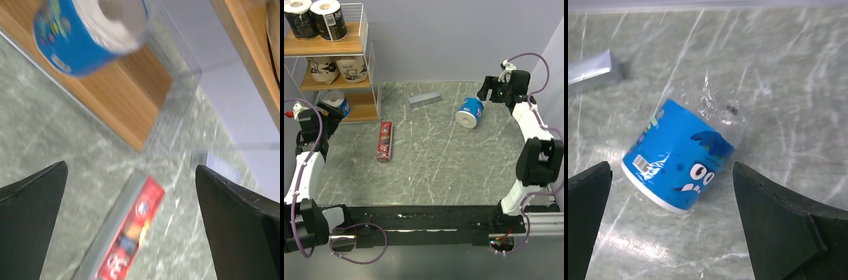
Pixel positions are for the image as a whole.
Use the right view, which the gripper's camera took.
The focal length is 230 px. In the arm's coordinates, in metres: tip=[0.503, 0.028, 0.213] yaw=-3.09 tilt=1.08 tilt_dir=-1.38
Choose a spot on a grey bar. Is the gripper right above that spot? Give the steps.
Grey bar: pixel (572, 72)
Spot straight below the gripper: (703, 174)
Error right in the picture ≈ -0.227 m
Error up in the picture ≈ 0.175 m
Picture right, in the arm's axes = (cos(yaw), sin(yaw)) = (cos(-3.09), sin(-3.09)) = (-0.999, -0.052)
Picture up, in the arm's axes = (-sin(yaw), cos(yaw)) = (0.052, -0.999)
Move = error right × picture right + error up × picture up = -0.227 × (-0.999, -0.052) + 0.175 × (0.052, -0.999) = (0.236, -0.163) m
Target = tip + move = (0.503, 0.028) + (0.236, -0.163) = (0.739, -0.135) m
Distance to move = √(0.236² + (-0.163)²) = 0.287 m
Lined up (within 0.02 m)? 0.287 ≥ 0.02, so no
